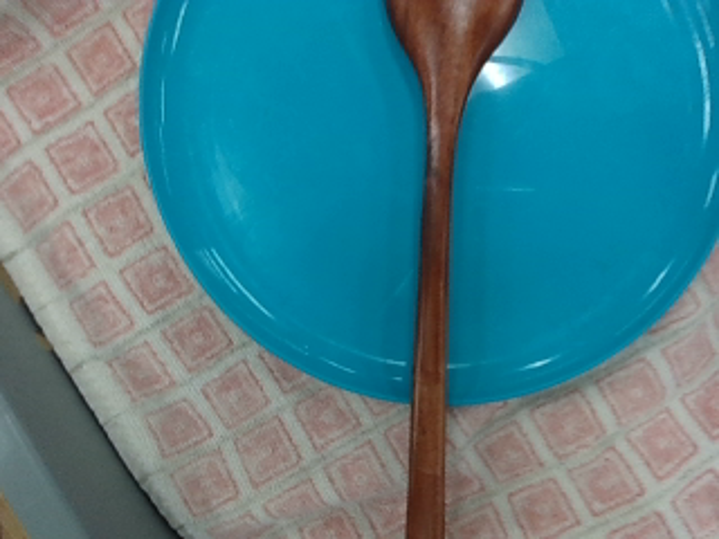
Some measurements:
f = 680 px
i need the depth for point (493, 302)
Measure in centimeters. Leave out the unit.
21.1
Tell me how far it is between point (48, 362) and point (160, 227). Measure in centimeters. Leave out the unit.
5.7
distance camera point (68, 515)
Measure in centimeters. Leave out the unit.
19.9
